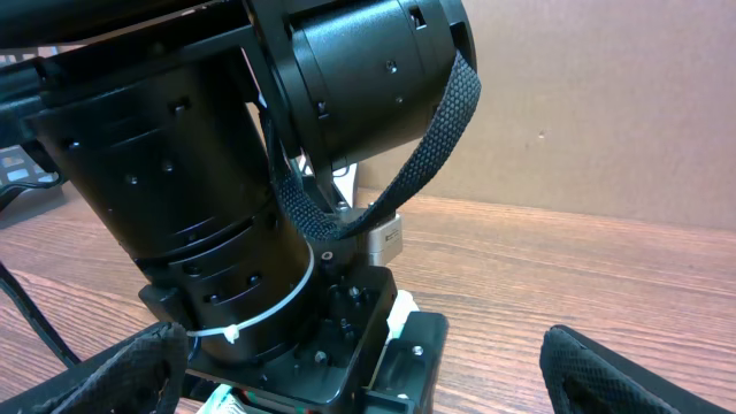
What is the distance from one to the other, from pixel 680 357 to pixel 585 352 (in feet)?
1.13

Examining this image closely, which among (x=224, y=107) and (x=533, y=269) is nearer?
(x=224, y=107)

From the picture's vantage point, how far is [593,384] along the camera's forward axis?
73 millimetres

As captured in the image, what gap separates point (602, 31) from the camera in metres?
0.47

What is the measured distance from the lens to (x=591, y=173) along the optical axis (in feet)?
1.76

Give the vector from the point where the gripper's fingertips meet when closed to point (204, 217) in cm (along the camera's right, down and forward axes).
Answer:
(-4.8, -3.1, 1.7)

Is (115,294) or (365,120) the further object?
(115,294)

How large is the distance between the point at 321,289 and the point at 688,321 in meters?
0.39

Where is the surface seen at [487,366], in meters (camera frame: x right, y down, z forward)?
(0.103, 0.136, 0.313)

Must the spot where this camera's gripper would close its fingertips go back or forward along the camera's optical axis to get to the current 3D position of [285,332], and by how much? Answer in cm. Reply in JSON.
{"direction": "forward", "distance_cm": 4.4}

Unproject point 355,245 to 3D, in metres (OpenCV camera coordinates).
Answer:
(-0.004, 0.019, 0.179)

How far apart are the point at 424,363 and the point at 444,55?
0.375 feet

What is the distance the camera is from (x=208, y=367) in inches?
5.66

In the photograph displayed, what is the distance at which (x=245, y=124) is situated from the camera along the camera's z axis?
0.385ft

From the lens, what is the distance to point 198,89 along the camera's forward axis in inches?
3.97

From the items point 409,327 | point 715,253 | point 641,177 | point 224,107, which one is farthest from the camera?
point 641,177

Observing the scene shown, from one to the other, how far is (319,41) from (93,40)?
61mm

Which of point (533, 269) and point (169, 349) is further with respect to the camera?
point (533, 269)

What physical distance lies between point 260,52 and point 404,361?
125 mm

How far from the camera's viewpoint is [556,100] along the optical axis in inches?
20.29

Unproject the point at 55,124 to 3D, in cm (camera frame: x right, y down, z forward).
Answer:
(-7.6, -2.0, 9.1)

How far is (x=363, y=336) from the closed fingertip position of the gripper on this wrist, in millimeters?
49

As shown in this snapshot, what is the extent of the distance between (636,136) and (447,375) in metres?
0.42

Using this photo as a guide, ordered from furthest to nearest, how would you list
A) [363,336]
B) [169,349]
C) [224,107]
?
[363,336] > [224,107] > [169,349]

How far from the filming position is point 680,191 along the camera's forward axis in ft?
1.66

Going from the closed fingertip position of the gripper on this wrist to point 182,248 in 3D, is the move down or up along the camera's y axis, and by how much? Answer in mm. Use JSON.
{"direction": "up", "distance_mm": 22}

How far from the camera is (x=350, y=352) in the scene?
0.450ft
